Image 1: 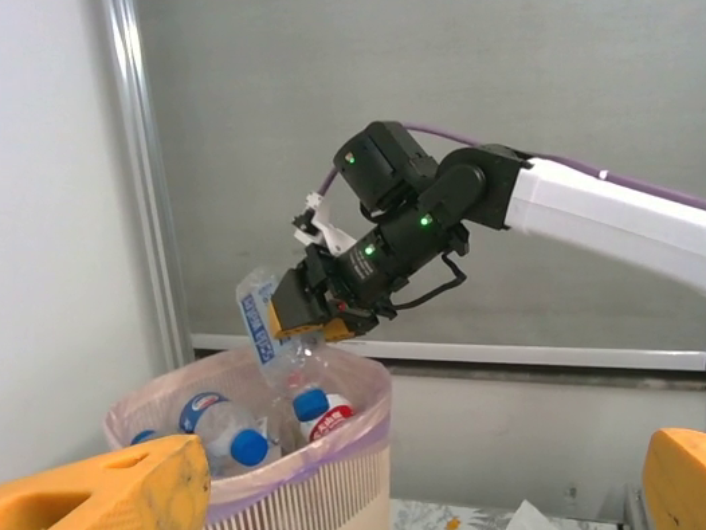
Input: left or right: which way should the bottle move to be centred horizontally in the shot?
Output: Right
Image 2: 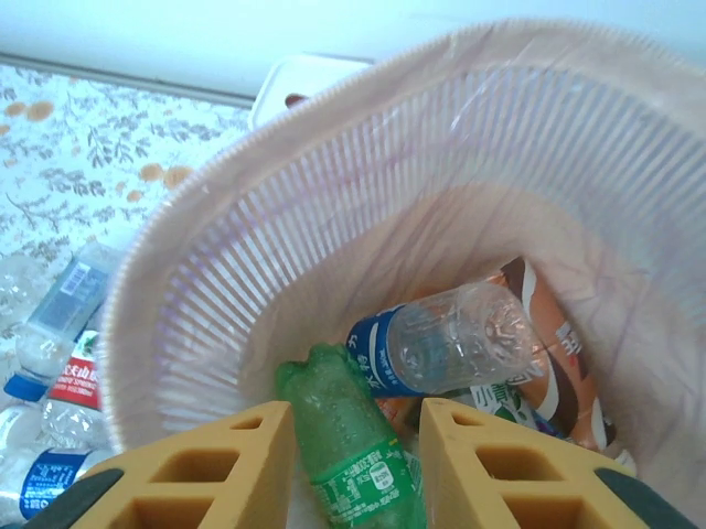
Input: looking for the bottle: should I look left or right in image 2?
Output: Right
